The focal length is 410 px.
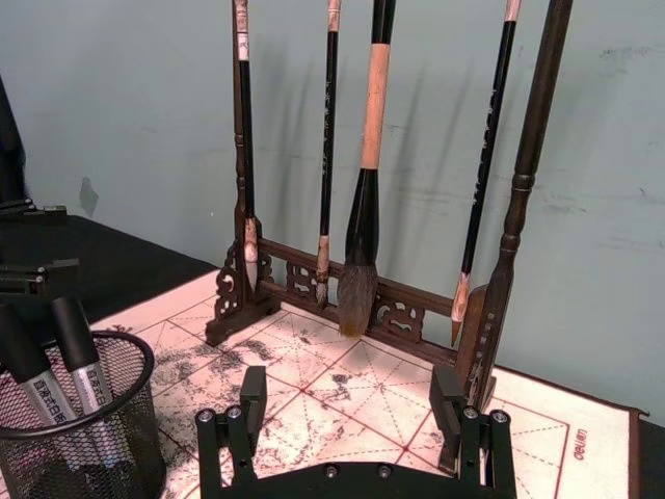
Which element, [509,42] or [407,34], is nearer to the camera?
[509,42]

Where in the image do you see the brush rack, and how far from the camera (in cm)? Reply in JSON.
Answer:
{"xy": [403, 321], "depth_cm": 33.7}

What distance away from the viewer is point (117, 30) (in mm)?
596

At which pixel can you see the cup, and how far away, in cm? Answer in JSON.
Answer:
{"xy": [78, 442], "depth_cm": 20.8}

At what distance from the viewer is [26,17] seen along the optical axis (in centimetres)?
71.8

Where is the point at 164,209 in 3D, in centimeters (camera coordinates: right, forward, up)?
(-26.8, 66.2, 6.6)

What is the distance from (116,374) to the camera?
0.916ft

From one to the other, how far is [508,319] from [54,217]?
0.439 m

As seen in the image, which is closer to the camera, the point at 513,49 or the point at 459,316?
the point at 459,316

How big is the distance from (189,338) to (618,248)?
0.410 meters

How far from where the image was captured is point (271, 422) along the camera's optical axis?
1.085ft

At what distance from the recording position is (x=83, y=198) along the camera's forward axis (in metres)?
0.800

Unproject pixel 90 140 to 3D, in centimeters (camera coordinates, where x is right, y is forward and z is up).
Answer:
(-42.7, 72.4, 19.5)

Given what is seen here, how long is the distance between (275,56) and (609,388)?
474 mm

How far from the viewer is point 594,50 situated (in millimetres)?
304

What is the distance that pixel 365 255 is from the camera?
1.037 feet

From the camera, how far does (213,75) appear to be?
1.718 ft

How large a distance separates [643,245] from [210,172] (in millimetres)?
502

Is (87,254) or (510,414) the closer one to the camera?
(510,414)
